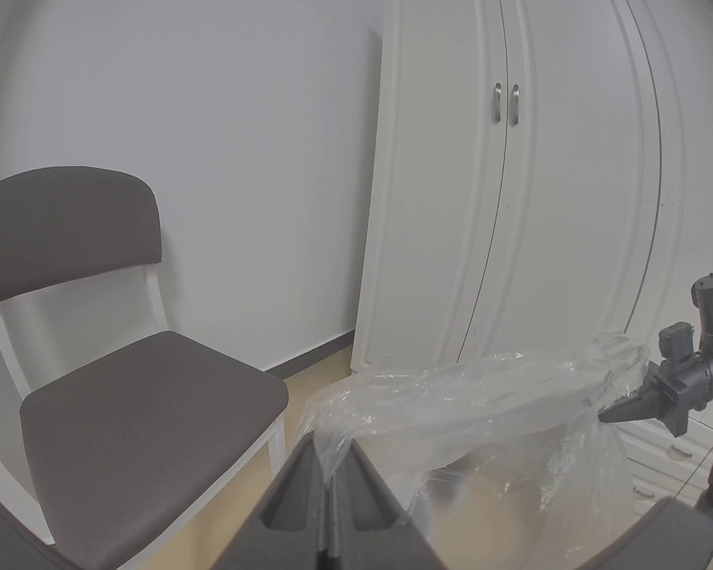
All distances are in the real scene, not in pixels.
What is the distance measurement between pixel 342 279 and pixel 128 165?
923 millimetres

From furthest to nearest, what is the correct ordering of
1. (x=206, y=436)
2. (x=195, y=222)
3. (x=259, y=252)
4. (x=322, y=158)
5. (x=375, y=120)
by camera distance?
1. (x=375, y=120)
2. (x=322, y=158)
3. (x=259, y=252)
4. (x=195, y=222)
5. (x=206, y=436)

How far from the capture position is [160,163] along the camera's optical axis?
459 millimetres

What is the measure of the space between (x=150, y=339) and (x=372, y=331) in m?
0.706

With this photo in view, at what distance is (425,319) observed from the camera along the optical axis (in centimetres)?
76.8

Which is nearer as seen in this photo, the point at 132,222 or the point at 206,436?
the point at 206,436

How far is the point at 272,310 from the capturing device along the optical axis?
0.866 meters

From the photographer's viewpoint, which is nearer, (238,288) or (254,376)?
(254,376)

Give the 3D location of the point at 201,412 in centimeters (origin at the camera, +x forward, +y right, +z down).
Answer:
(27.0, -20.9, 17.3)

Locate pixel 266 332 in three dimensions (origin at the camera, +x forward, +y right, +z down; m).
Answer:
(0.873, -0.333, 0.176)

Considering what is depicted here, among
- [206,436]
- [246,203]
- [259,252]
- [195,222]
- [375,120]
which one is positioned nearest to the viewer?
[206,436]

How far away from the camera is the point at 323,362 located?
117.7 cm

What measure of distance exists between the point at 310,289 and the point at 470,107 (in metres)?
0.830

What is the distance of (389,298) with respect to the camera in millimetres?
840

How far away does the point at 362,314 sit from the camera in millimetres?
921

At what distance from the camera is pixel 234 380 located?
1.164ft

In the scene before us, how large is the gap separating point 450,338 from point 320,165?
0.745 m

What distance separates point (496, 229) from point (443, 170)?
215mm

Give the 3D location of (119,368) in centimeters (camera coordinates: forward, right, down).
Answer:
(30.3, -42.0, 14.2)

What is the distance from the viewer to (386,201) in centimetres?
78.2

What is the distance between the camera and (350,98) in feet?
2.896

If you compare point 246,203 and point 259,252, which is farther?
point 259,252

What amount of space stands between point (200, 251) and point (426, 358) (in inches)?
30.15
